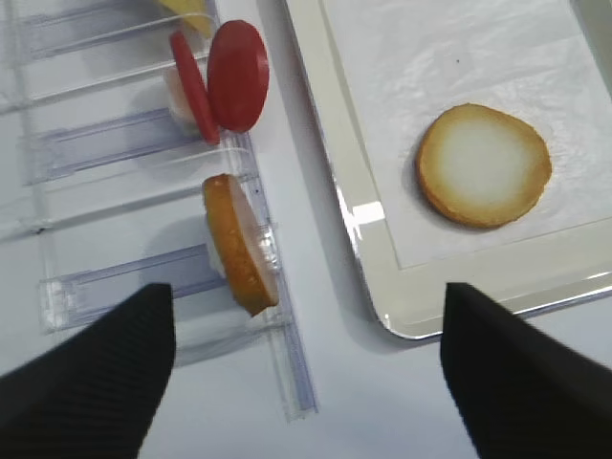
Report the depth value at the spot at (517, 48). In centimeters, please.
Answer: about 38.6 centimeters
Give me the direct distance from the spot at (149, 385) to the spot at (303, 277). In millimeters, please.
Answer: about 256 millimeters
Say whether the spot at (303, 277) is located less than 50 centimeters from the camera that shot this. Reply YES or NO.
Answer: YES
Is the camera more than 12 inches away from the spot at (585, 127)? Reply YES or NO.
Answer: YES
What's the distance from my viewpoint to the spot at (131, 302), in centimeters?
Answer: about 10.4 centimeters
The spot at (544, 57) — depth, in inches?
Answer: about 15.1 inches
